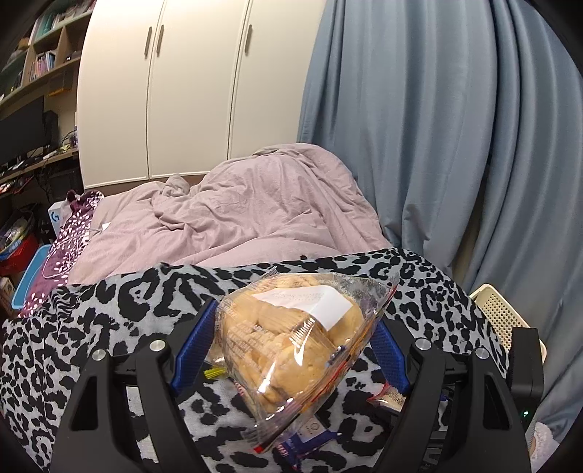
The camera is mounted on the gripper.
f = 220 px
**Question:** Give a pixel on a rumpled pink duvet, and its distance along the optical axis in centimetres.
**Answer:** (237, 214), 75.2 cm

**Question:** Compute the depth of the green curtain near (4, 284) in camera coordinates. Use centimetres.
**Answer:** no green curtain in this image

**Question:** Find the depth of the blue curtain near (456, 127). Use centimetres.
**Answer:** 43.4

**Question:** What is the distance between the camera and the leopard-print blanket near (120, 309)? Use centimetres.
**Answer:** 21.4

